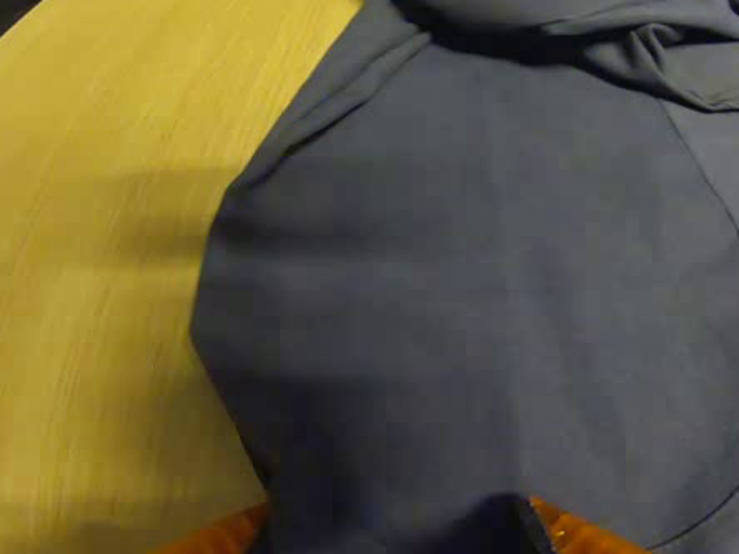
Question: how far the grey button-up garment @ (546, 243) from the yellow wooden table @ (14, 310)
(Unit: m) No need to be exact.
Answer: The distance is about 0.22m.

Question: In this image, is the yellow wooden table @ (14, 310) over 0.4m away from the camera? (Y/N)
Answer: N

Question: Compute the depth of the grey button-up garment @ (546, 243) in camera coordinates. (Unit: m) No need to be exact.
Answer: I'd estimate 0.19m.

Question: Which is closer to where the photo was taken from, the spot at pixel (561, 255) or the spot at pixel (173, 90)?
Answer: The spot at pixel (561, 255), by the look of it.

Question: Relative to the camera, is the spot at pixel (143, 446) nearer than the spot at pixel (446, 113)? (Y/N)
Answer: Y

